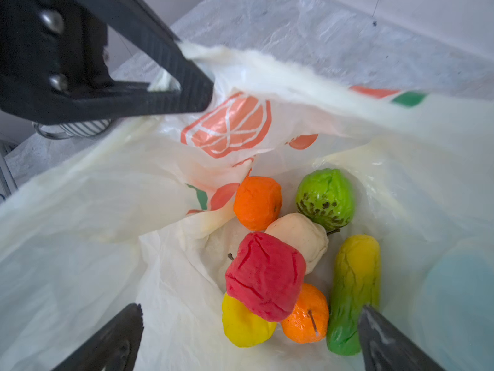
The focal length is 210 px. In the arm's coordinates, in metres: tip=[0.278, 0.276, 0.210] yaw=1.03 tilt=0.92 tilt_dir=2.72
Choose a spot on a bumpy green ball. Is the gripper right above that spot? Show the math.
Bumpy green ball: pixel (324, 194)
Where the gripper would land: (264, 308)
Offset right in the picture ≈ 0.067 m
Offset up in the picture ≈ 0.106 m
Picture right, in the arm's axes = (cos(yaw), sin(yaw)) = (cos(1.03), sin(1.03)) = (0.515, 0.857)
Picture up, in the arm's axes = (-sin(yaw), cos(yaw)) = (-0.857, 0.515)
Move = offset right * picture right + offset up * picture up = 0.067 * (0.515, 0.857) + 0.106 * (-0.857, 0.515) = (-0.056, 0.112) m
New position = tip + move = (0.278, 0.276) + (-0.056, 0.112) = (0.222, 0.388) m
Length of the move = sqrt((-0.056)^2 + 0.112^2) = 0.125 m
Lined up (within 0.02 m)? 0.125 >= 0.02, so no
